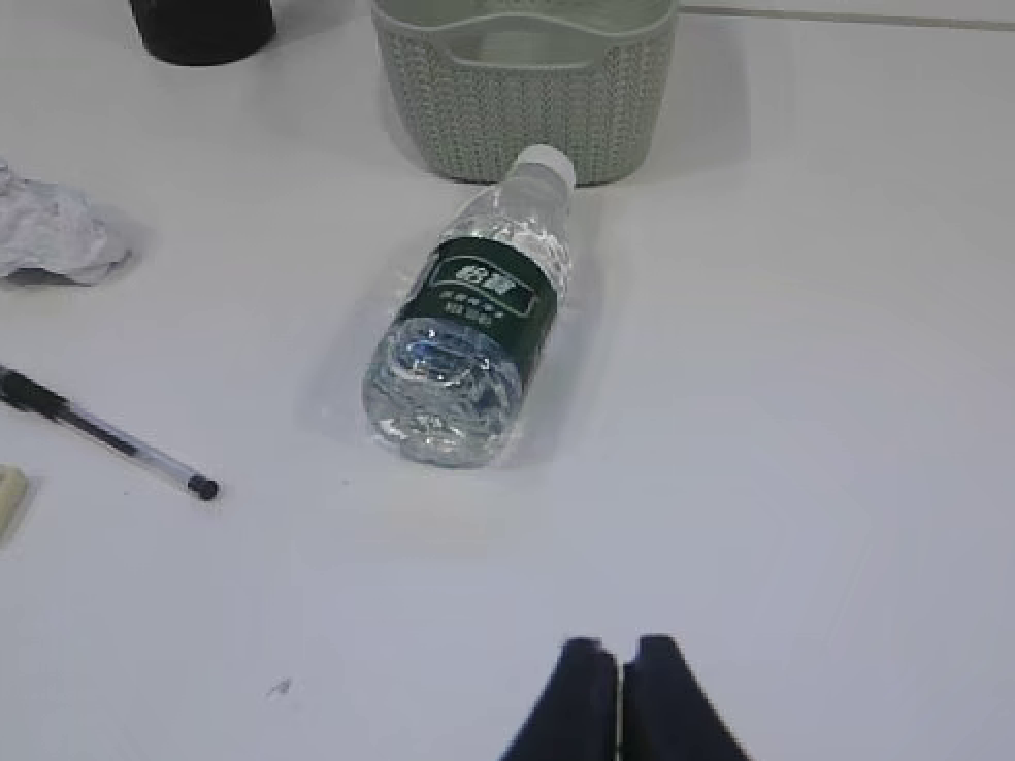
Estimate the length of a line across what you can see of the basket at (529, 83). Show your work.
Real size ~ 13.9 cm
Edges: (390, 92), (663, 92)
Apparent size = 663 - 390 = 273 px
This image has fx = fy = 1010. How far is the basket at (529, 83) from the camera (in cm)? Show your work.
Depth = focal length * real size / apparent size = 1010 * 13.9 / 273 = 51.4 cm
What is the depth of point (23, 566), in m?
0.386
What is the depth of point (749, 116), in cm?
59.9
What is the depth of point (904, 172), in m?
0.568
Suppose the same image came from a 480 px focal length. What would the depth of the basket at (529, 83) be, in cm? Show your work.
Depth = focal length * real size / apparent size = 480 * 13.9 / 273 = 24.4 cm
